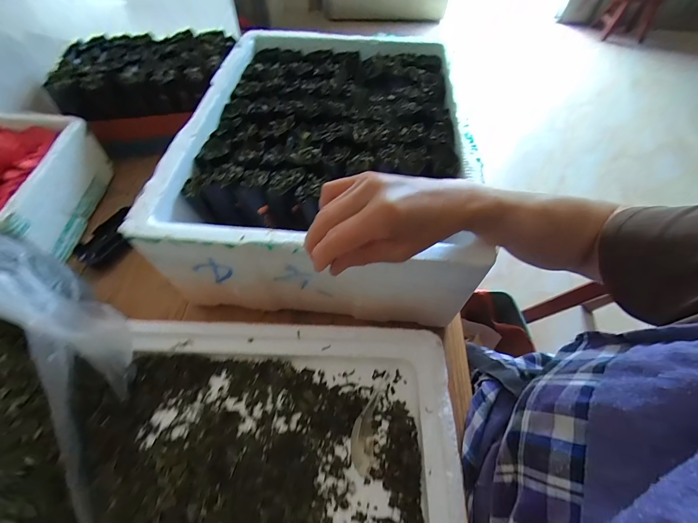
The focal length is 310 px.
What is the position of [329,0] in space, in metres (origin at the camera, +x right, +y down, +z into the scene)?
(-0.137, -1.860, 2.234)

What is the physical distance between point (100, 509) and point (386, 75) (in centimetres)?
62.4

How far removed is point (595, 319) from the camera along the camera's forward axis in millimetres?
1022

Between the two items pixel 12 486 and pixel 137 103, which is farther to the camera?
pixel 137 103

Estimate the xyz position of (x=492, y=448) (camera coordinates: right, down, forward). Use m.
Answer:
(0.144, 0.188, 0.314)

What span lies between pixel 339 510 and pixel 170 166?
1.325ft

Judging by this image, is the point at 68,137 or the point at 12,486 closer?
the point at 12,486

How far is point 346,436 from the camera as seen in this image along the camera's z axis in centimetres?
33.7

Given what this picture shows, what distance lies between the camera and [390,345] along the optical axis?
1.195 ft

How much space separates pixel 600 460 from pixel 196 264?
36.8 cm

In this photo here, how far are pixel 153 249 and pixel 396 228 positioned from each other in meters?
0.254

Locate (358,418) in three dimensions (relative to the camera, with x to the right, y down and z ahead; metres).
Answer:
(0.010, 0.163, 0.325)

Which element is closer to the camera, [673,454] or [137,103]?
[673,454]

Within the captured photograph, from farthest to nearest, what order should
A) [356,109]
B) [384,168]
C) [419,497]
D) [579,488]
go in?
[356,109]
[384,168]
[419,497]
[579,488]

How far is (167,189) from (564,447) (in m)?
0.418

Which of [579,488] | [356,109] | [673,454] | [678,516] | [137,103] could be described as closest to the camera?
[678,516]

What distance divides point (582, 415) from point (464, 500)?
0.148m

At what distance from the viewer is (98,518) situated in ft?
0.928

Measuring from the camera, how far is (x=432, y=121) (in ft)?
1.414

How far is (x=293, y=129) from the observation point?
1.395ft

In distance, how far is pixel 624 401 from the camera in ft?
0.601

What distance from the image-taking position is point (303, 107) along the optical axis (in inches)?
17.43

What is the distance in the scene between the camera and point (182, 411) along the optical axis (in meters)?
0.350
